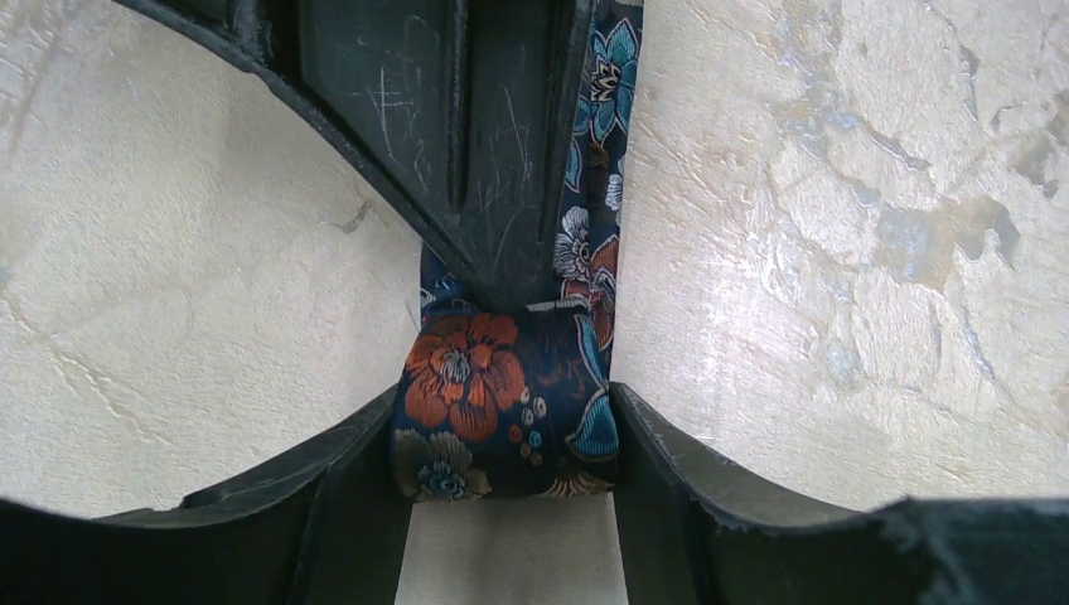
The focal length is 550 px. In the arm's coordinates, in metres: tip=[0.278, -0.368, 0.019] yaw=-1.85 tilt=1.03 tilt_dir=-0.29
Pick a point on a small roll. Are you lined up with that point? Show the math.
Small roll: at (502, 412)
Where the gripper would land if lowered vertically: (514, 394)
Offset right in the image: about -0.001 m
Offset up in the image: about -0.005 m
Image right, in the arm's axes = (cos(yaw), sin(yaw)) = (cos(-1.85), sin(-1.85)) = (-0.276, -0.961)
Image up, in the arm's axes = (-sin(yaw), cos(yaw)) = (0.961, -0.276)
Move = offset right * image right + offset up * image up = -0.001 * (-0.276, -0.961) + (-0.005) * (0.961, -0.276) = (-0.005, 0.002) m
New position = tip + move = (0.278, -0.368) + (-0.005, 0.002) = (0.273, -0.366) m
Length of the move = sqrt((-0.005)^2 + 0.002^2) = 0.005 m
Lined up (within 0.02 m)? 0.005 < 0.02, so yes
